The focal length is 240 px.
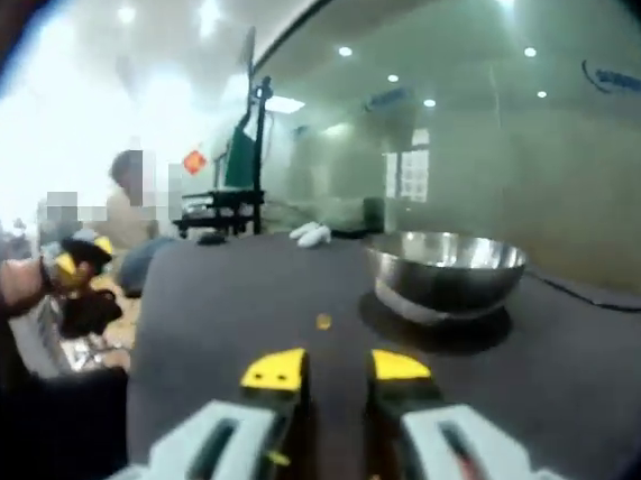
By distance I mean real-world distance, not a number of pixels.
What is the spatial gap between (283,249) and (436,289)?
494 millimetres

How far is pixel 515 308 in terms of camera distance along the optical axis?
0.800 feet

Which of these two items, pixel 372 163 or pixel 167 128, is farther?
pixel 167 128

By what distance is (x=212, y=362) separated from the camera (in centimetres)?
16.8

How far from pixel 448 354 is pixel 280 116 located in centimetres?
168.8

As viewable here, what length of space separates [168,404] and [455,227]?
709mm

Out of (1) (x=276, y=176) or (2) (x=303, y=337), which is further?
(1) (x=276, y=176)

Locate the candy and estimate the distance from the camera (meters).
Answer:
[323, 322], 0.250 meters

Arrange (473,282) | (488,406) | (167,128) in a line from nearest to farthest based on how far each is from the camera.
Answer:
(488,406)
(473,282)
(167,128)

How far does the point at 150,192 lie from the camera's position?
2.498 metres

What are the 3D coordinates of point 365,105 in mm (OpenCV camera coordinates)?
(171, -541, 828)

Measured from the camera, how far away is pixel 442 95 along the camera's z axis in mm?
549

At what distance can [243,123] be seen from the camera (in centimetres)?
79.7

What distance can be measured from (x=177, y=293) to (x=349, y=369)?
274 mm

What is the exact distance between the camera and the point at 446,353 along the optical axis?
178 mm

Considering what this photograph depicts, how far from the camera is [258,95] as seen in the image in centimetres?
90.8

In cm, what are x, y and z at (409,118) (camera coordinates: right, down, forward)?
(28.7, -40.8, 67.0)

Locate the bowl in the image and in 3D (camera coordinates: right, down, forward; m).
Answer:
(446, 273), at (0.097, 0.026, 0.163)

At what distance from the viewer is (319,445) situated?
9.7 cm
